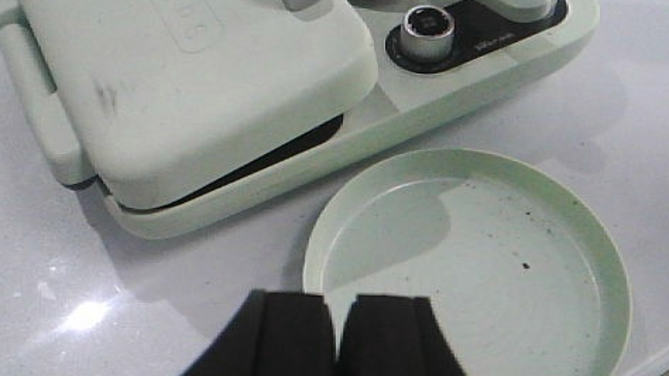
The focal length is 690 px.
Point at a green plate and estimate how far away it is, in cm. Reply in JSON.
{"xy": [474, 289], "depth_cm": 40.9}
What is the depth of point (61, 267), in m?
0.42
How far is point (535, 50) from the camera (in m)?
0.45
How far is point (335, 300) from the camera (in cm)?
40.4
